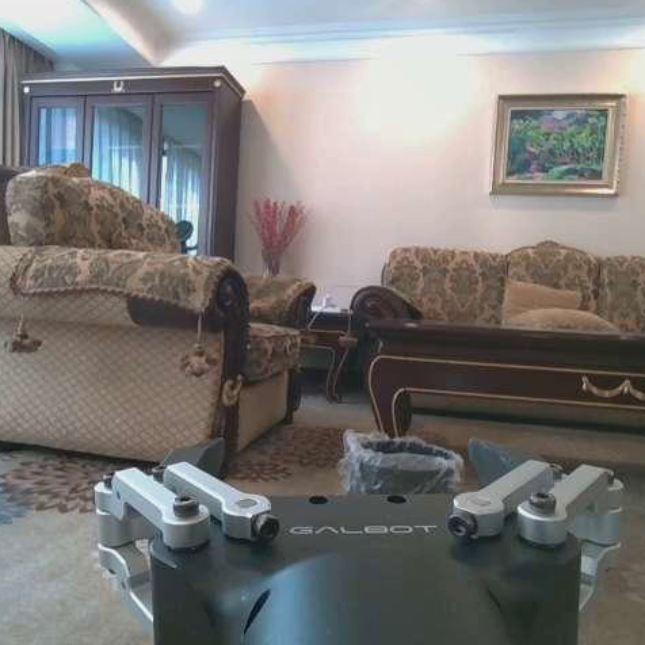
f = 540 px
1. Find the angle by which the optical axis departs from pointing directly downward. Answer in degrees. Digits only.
88
